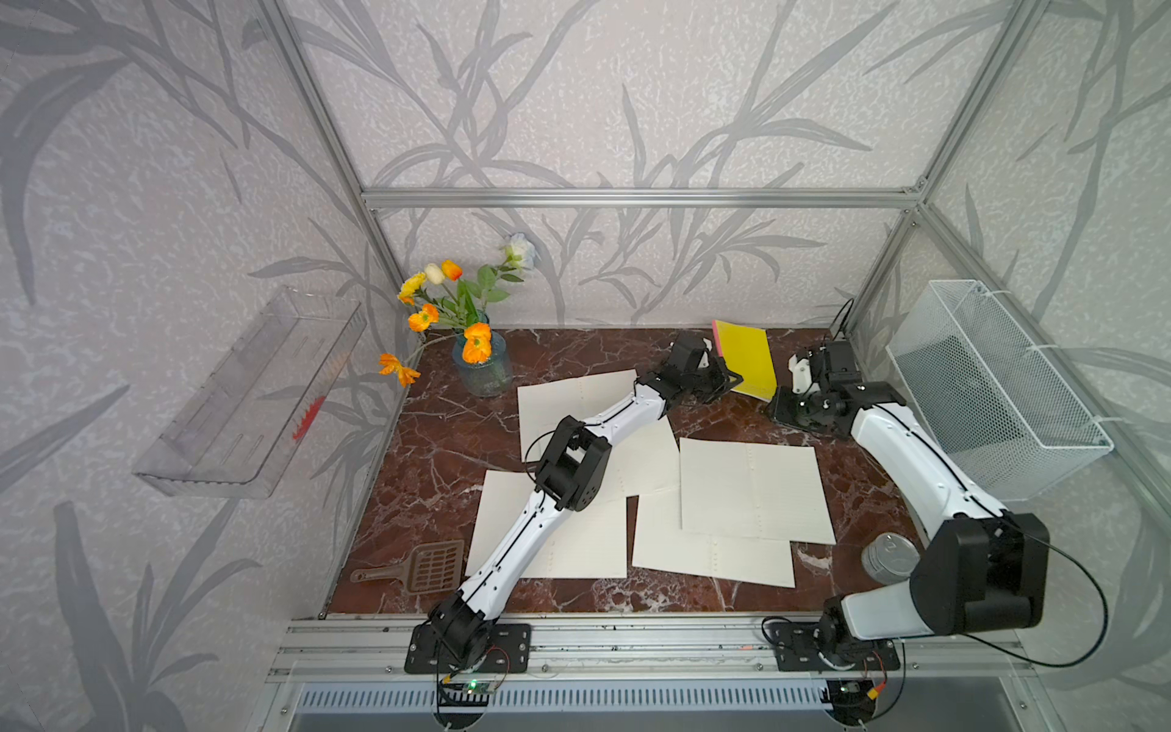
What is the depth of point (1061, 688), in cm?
69.2
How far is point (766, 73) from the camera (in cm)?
80.7
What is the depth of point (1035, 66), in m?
0.73
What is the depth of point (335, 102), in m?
0.83
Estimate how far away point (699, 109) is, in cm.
85.2
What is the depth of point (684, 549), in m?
0.85
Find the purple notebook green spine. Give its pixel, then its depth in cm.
(760, 490), 92.9 cm
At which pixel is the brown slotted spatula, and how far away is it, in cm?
(452, 553), 84.7 cm
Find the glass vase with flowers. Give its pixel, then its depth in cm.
(447, 301), 95.9 cm
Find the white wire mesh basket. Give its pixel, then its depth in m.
(1023, 440), 0.607 m
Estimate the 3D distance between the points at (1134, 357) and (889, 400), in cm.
32.6
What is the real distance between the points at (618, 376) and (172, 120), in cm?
87.8
